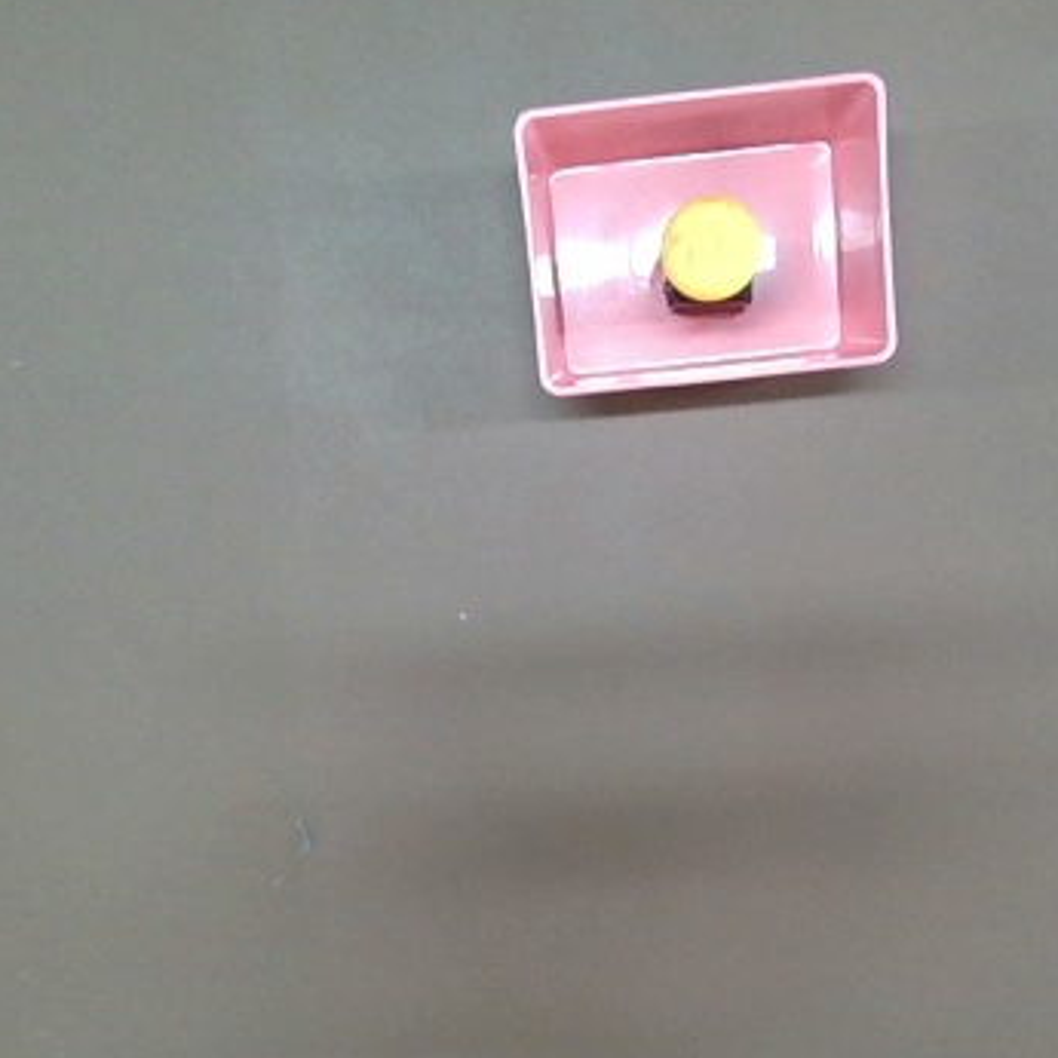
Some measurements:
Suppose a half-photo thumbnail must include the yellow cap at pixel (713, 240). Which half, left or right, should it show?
Right.

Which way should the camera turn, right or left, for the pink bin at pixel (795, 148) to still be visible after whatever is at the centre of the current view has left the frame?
Right.

